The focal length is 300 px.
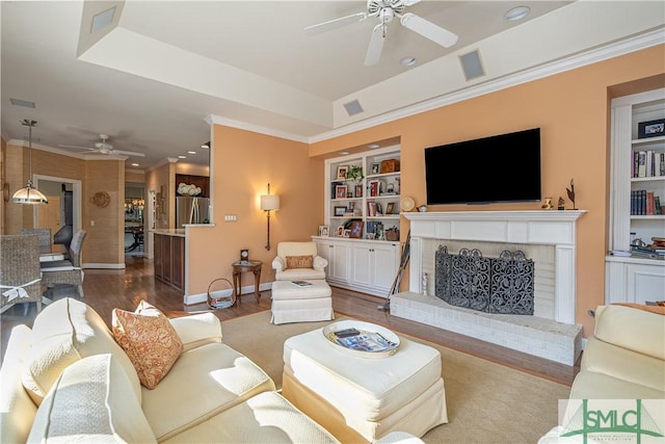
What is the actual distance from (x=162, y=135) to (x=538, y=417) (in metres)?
6.60

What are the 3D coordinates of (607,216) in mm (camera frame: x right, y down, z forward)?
(2654, -50, 2930)

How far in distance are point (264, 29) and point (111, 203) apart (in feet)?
22.0

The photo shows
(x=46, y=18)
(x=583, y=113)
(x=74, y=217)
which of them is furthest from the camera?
(x=74, y=217)

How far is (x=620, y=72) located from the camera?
2.76 metres

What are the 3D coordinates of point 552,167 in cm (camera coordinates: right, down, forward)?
(228, -56, 315)

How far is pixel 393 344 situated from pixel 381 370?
321 millimetres

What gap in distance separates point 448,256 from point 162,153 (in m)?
6.89

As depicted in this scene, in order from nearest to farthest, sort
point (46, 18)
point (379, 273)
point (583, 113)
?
point (46, 18) < point (583, 113) < point (379, 273)

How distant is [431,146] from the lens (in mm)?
4086

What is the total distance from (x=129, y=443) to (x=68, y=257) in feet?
20.5

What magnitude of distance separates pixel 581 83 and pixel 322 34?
261 centimetres

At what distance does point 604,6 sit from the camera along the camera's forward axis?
261 cm

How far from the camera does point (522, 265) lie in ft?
10.7

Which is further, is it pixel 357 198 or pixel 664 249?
pixel 357 198

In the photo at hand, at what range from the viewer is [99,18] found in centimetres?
265

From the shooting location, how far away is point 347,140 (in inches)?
206

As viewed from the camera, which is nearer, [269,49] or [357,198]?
[269,49]

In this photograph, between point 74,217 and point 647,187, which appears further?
point 74,217

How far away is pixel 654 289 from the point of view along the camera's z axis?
2658 millimetres

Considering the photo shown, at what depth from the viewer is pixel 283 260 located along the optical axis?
4496mm

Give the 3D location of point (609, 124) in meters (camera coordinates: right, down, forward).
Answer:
(2.67, -0.94, 2.92)

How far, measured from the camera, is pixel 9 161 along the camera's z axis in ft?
19.3
